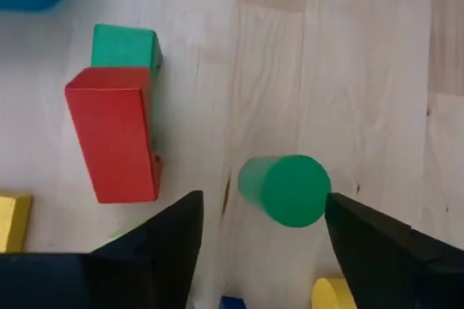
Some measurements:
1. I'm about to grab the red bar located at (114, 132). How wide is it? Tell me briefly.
2.9 cm wide.
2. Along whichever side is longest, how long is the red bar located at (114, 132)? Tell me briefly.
Somewhere around 6.3 cm.
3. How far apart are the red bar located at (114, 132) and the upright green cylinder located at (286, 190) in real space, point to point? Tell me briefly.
Around 7.5 cm, point to point.
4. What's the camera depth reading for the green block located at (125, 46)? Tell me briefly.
Looks like 13.5 cm.
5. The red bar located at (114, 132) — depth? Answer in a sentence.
The red bar located at (114, 132) sits about 11.7 cm away.
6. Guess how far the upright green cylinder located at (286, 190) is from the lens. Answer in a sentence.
The camera is 11.1 cm from the upright green cylinder located at (286, 190).
